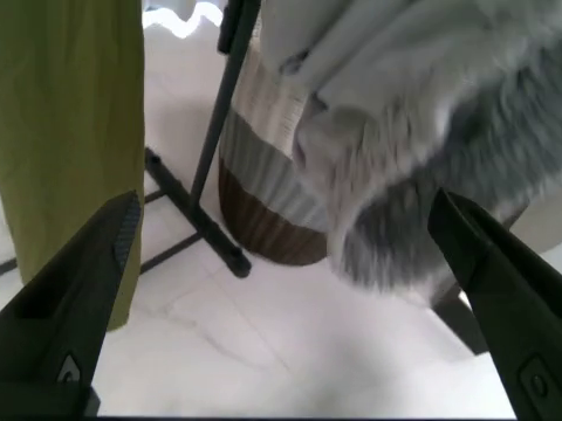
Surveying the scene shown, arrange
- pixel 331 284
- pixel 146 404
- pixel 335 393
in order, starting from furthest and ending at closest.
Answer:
pixel 331 284, pixel 335 393, pixel 146 404

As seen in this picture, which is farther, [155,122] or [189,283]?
[155,122]

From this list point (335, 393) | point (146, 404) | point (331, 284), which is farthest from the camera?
point (331, 284)

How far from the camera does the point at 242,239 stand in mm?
906

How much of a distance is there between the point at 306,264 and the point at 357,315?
0.567 feet

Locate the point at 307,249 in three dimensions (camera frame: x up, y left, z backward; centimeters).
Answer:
(-9.0, -5.9, -88.6)

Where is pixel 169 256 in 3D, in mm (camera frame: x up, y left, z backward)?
(-103, 250, -836)

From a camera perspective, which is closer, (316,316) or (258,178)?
(258,178)

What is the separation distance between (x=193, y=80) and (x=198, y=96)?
0.252ft

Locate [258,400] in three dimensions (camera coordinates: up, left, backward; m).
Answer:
(-0.371, 0.045, -0.739)

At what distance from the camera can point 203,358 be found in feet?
2.445

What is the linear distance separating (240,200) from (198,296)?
0.747ft

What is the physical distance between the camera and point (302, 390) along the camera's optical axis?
781mm

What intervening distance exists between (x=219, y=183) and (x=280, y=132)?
30.2 centimetres

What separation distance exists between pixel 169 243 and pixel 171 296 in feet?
0.406

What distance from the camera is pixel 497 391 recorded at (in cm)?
94.2

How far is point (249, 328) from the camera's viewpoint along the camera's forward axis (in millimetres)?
816

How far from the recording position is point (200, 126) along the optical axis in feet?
3.543

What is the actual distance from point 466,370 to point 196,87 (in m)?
1.076

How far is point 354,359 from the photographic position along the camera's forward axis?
865 mm

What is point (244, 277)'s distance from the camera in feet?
2.891

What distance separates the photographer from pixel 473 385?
934 mm
